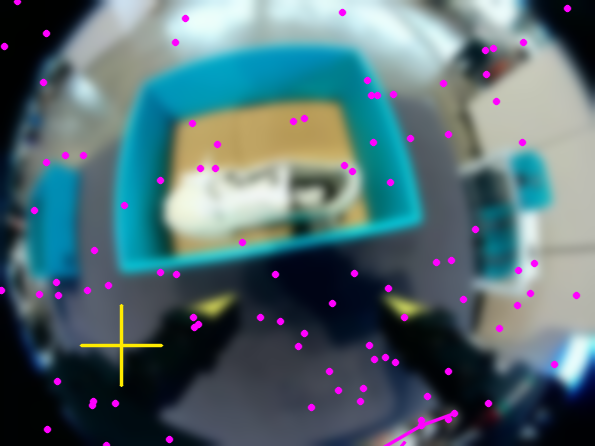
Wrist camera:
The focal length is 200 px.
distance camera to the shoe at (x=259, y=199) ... 8.4 inches
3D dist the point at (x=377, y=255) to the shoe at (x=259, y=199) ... 9.2 inches
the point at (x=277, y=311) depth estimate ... 12.1 inches
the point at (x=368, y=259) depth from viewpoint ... 13.3 inches
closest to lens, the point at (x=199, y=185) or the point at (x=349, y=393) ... the point at (x=199, y=185)
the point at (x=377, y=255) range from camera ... 13.4 inches
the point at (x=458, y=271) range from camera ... 14.6 inches
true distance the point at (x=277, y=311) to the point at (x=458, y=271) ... 16.7 inches
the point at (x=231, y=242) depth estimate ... 12.1 inches
